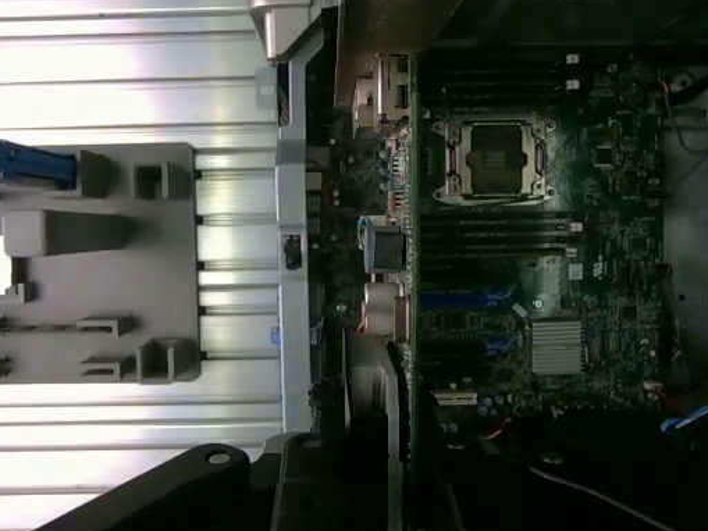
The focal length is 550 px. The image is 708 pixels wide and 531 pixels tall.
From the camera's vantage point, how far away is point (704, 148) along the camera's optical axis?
465mm

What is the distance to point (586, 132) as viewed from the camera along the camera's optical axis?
1.499 ft

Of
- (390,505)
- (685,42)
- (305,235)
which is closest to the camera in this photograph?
(390,505)

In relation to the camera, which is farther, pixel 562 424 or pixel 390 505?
pixel 562 424

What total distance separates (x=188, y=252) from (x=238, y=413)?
15.0cm

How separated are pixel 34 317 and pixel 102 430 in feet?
0.384

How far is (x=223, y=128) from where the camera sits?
1.538 ft

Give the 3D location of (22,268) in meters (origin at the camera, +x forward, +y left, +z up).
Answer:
(0.469, 0.289, -0.003)

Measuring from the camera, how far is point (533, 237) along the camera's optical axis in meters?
0.460

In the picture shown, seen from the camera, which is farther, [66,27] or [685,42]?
[66,27]

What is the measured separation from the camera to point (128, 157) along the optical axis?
0.465 m

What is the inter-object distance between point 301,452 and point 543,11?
0.366m

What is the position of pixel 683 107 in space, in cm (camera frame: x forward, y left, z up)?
(46.9, -28.4, 13.6)

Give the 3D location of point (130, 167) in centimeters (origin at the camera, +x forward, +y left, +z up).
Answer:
(46.6, 19.4, 8.5)

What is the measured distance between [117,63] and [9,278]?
0.679 feet

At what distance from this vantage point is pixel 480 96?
450 millimetres

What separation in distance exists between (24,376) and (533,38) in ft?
1.698

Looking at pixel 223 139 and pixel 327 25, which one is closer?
pixel 327 25

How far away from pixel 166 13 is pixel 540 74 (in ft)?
1.058

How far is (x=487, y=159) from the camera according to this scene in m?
0.454

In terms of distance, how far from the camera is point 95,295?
0.474 meters

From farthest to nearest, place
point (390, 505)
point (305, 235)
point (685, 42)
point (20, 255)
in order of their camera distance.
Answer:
point (685, 42) > point (20, 255) > point (305, 235) > point (390, 505)

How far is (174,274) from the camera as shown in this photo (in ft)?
1.557
